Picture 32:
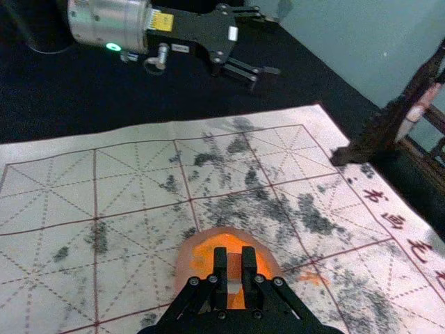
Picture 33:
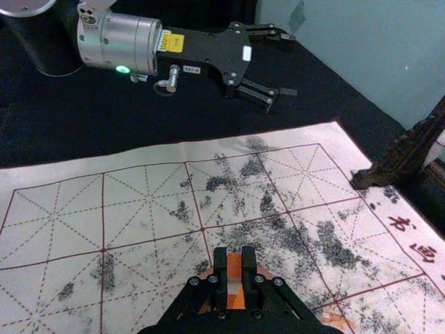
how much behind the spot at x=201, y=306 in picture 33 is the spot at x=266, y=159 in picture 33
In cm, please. 24.9 centimeters
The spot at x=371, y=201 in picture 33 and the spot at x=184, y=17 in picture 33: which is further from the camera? The spot at x=184, y=17 in picture 33
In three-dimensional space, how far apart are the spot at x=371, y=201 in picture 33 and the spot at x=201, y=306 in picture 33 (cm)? 28.0 centimeters
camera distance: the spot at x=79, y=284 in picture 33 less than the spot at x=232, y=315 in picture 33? No
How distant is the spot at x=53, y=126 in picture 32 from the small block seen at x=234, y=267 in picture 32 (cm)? 33.6 centimeters
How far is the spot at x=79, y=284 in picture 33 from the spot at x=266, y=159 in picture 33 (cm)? 25.4 centimeters
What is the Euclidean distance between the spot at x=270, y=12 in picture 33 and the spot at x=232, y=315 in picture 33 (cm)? 86.0 centimeters
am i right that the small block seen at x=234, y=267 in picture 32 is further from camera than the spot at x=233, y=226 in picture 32 No
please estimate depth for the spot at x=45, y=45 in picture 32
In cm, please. 29.6 centimeters
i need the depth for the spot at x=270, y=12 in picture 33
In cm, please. 78.4 centimeters
